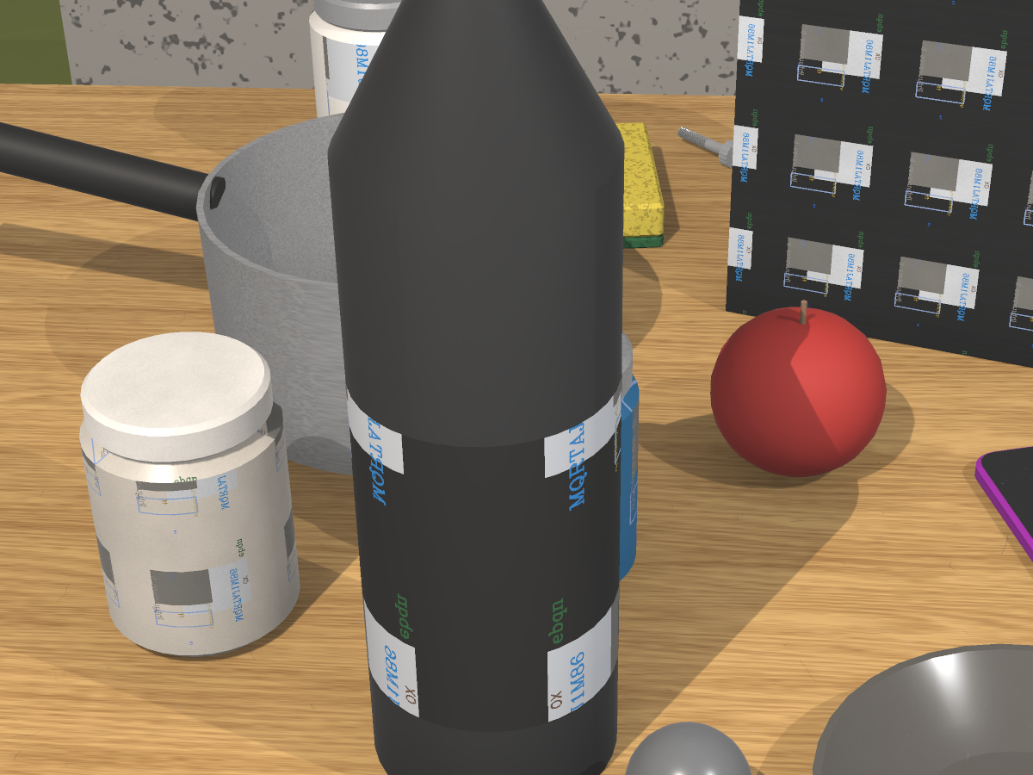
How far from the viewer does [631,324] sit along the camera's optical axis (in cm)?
93.7

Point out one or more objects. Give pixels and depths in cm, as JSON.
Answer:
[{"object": "bolt", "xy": [710, 145], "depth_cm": 107.7}]

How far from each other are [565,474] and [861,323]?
358 mm

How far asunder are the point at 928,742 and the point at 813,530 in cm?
13.6

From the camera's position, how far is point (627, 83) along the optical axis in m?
1.37

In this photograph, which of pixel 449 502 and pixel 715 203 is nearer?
pixel 449 502

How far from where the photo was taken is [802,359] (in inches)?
31.12

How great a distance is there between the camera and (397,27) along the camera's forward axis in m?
0.55

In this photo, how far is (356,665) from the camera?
734 millimetres

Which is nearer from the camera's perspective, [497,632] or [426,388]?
[426,388]

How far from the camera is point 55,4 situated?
3.03 m

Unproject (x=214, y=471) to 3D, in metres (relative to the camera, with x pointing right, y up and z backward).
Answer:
(-0.107, -0.030, -0.691)

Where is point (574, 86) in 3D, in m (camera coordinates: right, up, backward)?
(0.017, 0.086, -0.554)

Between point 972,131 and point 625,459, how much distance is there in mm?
238

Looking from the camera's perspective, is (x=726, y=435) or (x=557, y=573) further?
(x=726, y=435)

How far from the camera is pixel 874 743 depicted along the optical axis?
26.44 inches

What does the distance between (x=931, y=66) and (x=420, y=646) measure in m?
0.37

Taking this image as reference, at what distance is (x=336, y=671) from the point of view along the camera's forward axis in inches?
28.81
